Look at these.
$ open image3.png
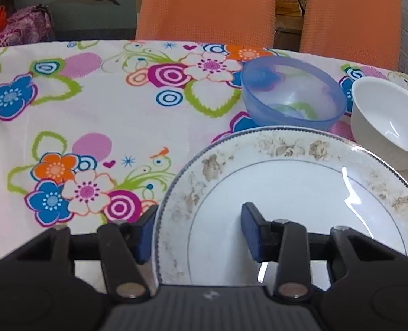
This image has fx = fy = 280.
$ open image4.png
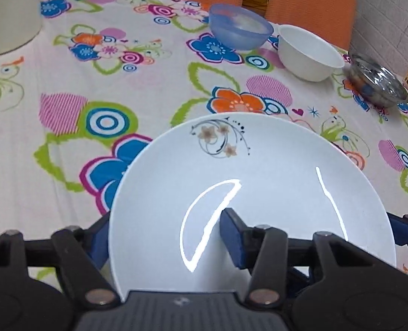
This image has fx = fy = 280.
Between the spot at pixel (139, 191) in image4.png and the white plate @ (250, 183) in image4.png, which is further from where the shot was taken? The white plate @ (250, 183) in image4.png.
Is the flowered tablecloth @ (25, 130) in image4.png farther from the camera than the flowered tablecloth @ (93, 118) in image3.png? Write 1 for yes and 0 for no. 0
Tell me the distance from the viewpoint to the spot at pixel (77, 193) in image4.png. 19 centimetres.
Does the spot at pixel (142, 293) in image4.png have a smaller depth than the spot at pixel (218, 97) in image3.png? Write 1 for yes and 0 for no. 1
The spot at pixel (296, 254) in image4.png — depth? 10 centimetres.
